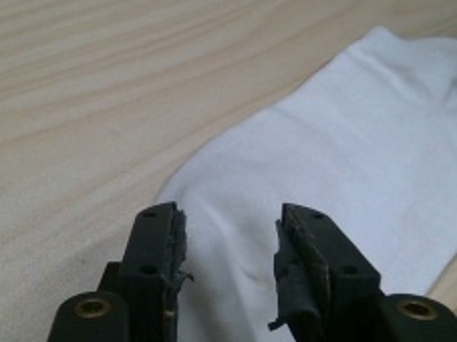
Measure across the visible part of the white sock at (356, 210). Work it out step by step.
Physical span ≈ 8.2 cm
Edges: (264, 110), (427, 288)
Apparent span = √((427 - 264)² + (288 - 110)²) = 241 px
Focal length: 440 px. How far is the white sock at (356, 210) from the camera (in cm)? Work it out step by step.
Depth = focal length · physical span / apparent span = 440 · 8.2 / 241 = 15.0 cm
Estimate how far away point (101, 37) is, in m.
0.165
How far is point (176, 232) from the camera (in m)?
0.091
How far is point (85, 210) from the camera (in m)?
0.128
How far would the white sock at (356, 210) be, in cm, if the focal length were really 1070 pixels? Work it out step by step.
Depth = focal length · physical span / apparent span = 1070 · 8.2 / 241 = 36.4 cm
